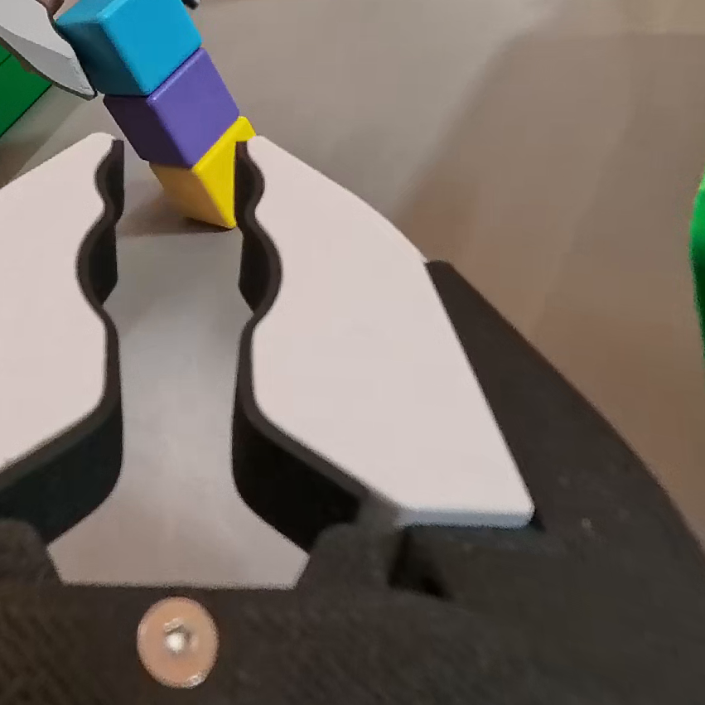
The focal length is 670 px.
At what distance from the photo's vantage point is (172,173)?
306 millimetres

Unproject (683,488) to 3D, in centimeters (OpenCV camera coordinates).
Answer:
(7.5, 2.8, 20.3)

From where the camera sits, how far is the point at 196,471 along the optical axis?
0.813 feet

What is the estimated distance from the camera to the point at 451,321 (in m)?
0.093

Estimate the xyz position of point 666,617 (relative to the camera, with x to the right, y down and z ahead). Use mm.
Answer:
(24, 20, 72)

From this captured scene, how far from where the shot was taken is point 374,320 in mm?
91

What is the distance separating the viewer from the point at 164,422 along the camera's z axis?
10.49 inches

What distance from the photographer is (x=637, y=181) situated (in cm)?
26.3

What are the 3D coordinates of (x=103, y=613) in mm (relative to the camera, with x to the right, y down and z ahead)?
(-20, 20, 56)

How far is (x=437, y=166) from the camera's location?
0.999 ft

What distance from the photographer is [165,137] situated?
0.278 metres

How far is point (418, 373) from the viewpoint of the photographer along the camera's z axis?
3.38 inches
